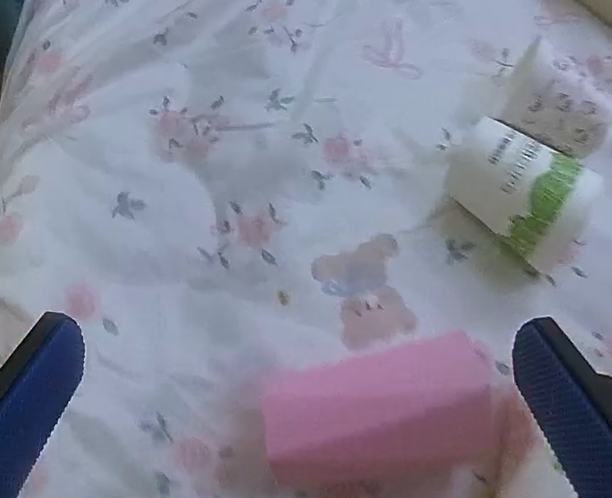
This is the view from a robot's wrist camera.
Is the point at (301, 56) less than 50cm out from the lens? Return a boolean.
true
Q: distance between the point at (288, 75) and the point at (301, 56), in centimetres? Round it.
~2cm
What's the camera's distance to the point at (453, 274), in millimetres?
~285mm
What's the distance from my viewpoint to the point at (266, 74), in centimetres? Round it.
~33cm
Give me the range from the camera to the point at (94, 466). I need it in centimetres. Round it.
~22cm
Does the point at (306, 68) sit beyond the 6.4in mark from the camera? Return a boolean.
true
